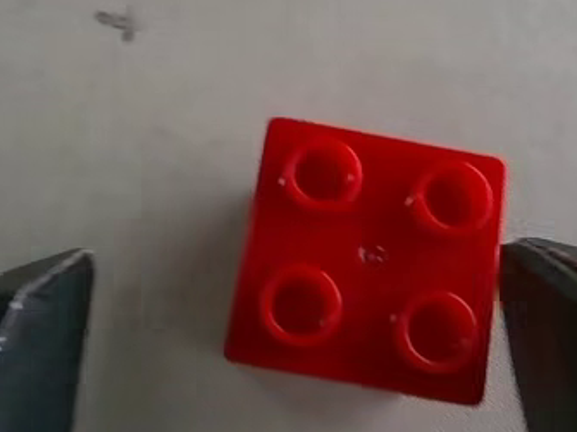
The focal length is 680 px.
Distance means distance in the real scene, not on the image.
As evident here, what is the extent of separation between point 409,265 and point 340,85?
0.151ft

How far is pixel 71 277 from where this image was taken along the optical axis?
0.090 meters

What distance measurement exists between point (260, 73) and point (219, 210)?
2.7cm

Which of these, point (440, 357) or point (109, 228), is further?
point (109, 228)

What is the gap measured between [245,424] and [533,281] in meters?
0.048

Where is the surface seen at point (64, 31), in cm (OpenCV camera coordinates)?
(-4.1, -3.4, 12.0)

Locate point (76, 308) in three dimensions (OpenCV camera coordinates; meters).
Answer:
(-0.029, 0.013, 0.092)

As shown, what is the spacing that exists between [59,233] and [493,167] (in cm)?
6.9

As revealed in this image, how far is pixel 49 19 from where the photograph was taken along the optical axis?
12.1cm

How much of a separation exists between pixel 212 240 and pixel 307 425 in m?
0.033

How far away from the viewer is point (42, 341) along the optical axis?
7.8 cm

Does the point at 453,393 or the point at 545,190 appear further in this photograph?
the point at 545,190

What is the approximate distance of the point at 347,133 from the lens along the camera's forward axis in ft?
0.299

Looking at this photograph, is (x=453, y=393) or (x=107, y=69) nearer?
(x=453, y=393)

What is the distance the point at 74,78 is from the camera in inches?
4.67

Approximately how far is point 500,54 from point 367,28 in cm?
2.5

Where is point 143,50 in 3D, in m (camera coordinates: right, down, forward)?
(-0.026, -0.030, 0.121)

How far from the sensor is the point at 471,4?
0.427 ft

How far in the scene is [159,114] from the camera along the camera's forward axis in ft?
0.389

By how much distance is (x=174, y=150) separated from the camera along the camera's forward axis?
0.385ft

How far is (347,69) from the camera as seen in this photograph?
12.4 cm
